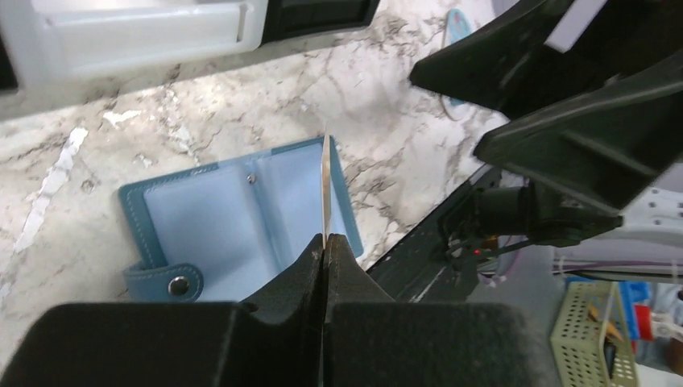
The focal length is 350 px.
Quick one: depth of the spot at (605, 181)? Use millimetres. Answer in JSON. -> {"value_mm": 163}
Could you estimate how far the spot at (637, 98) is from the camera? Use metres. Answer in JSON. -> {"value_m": 0.133}
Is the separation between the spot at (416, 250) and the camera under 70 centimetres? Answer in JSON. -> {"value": true}
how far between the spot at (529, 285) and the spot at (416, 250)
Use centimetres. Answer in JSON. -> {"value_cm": 34.6}
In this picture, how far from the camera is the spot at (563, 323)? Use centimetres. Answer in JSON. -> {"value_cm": 66.8}
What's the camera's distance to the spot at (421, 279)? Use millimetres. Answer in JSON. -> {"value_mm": 371}
